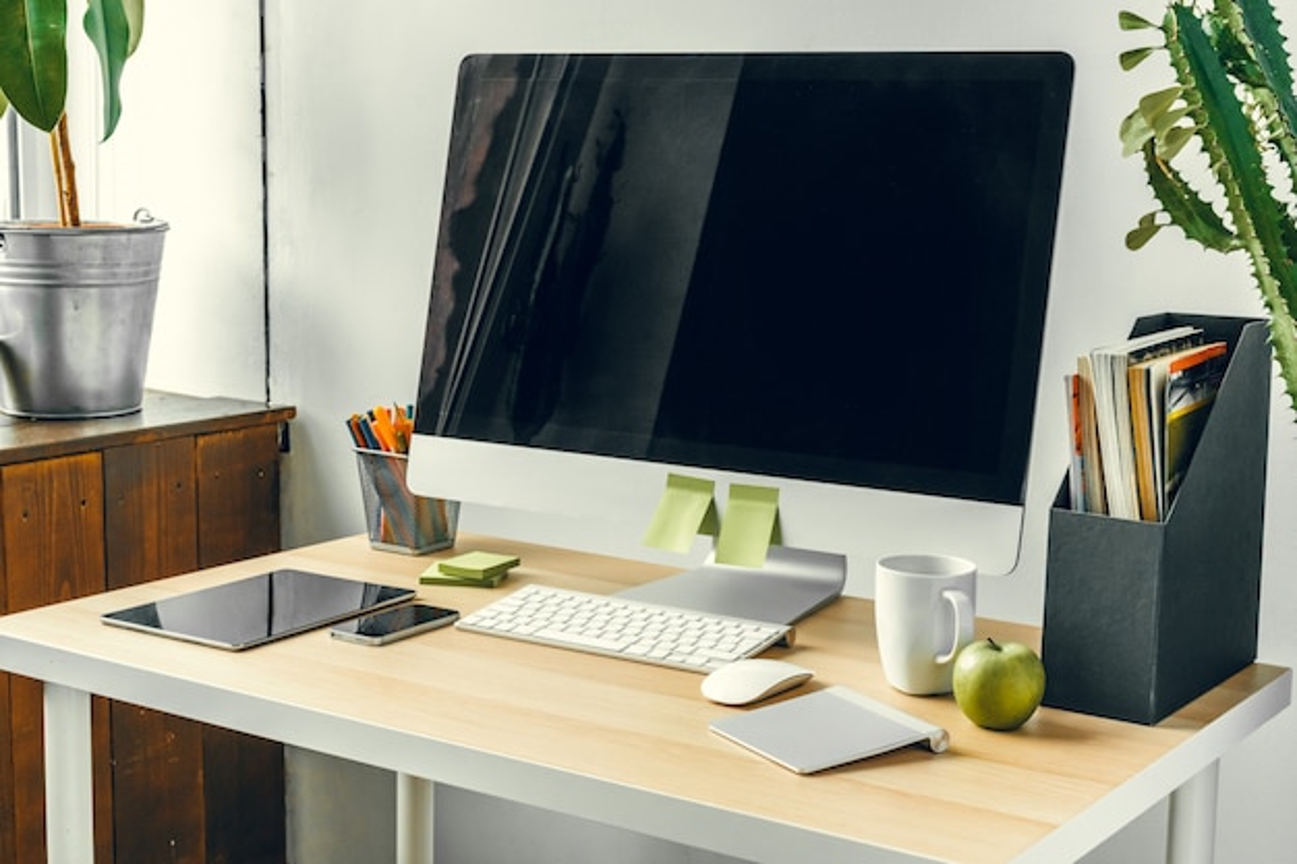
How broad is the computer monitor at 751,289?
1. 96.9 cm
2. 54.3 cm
2

